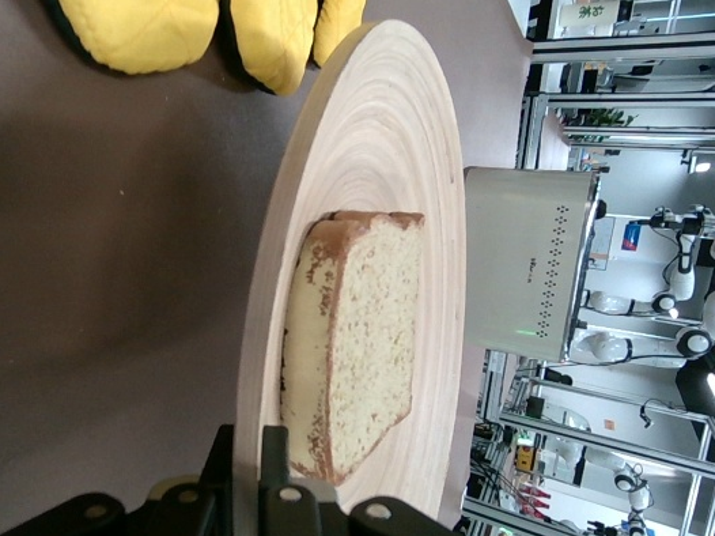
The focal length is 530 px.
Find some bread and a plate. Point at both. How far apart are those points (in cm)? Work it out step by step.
Bread: at (369, 340), depth ≈ 19.7 cm
Plate: at (374, 123), depth ≈ 21.9 cm
Gap in the image plane ≈ 8.8 cm
Depth gap = 21.9 - 19.7 = 2.2 cm
Distance = sqrt(gap in the image plane^2 + depth gap^2) = sqrt(8.8^2 + 2.2^2) = 9.1 cm
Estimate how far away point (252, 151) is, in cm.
29.2
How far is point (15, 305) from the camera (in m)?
0.180
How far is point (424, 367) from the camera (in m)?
0.314
